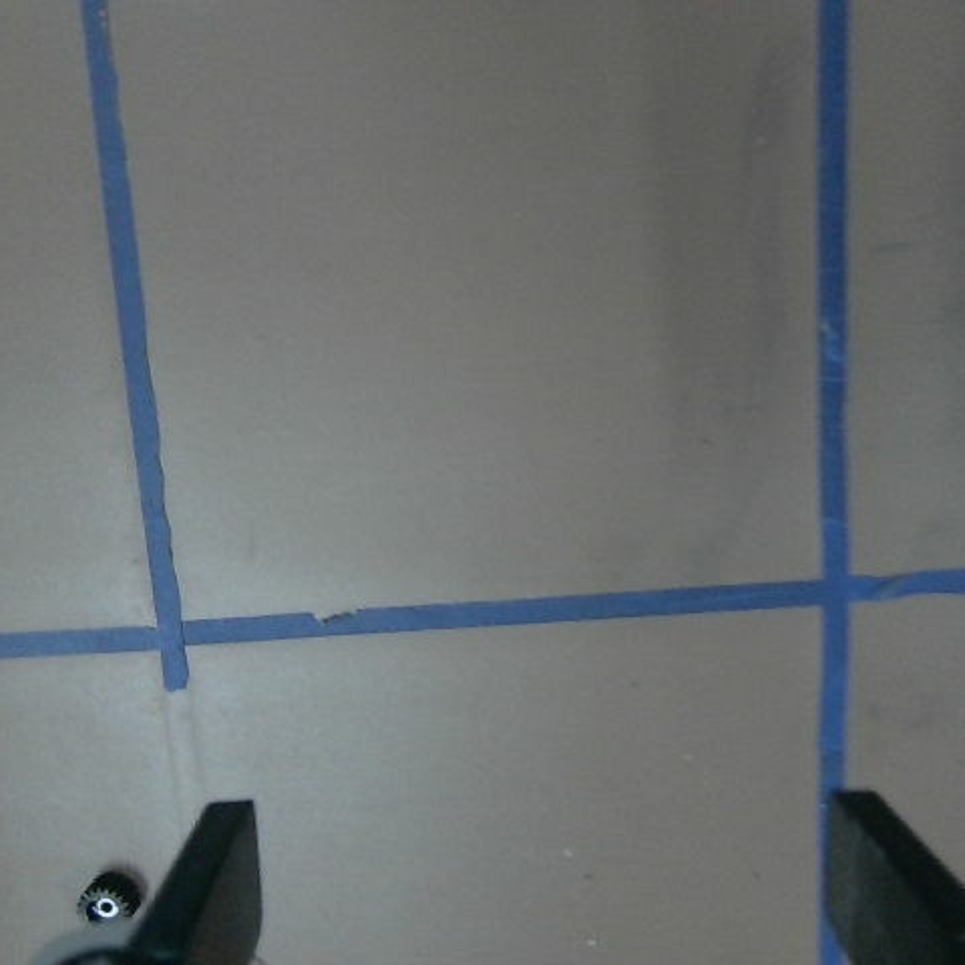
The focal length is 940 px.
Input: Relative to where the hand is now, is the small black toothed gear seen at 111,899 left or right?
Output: left
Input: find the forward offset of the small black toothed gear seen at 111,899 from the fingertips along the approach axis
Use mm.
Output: about 193 millimeters
